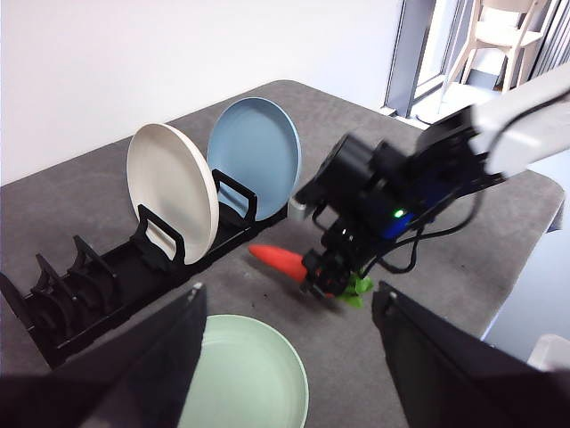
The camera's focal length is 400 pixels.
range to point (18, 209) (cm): 72.4
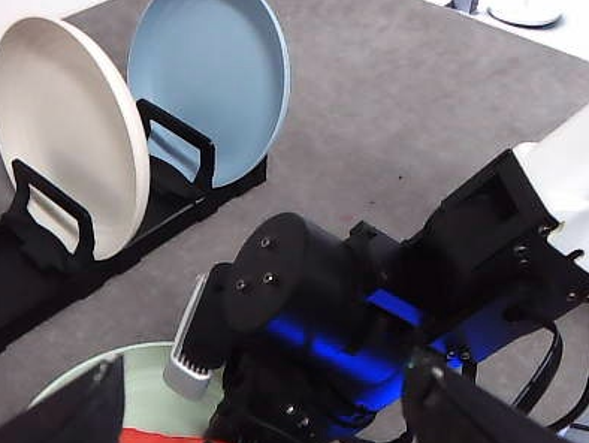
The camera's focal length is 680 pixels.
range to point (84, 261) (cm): 57.8
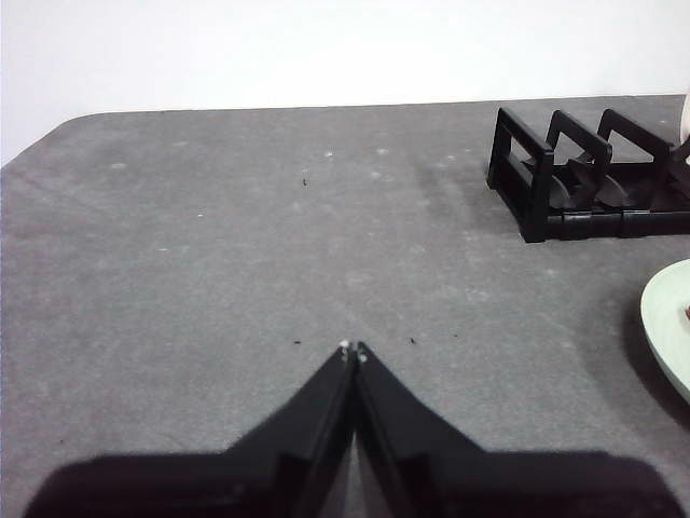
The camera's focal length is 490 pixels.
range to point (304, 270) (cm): 38.4
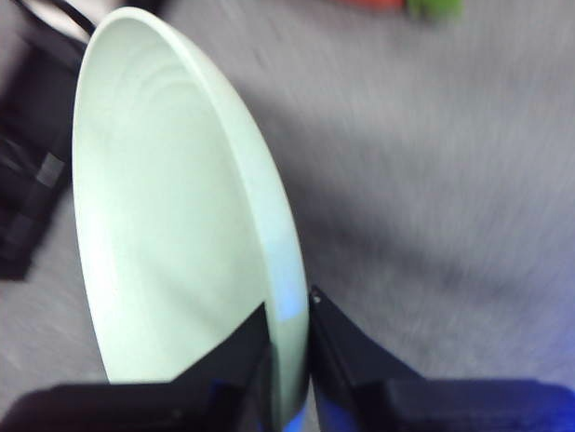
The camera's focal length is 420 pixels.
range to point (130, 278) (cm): 23.6
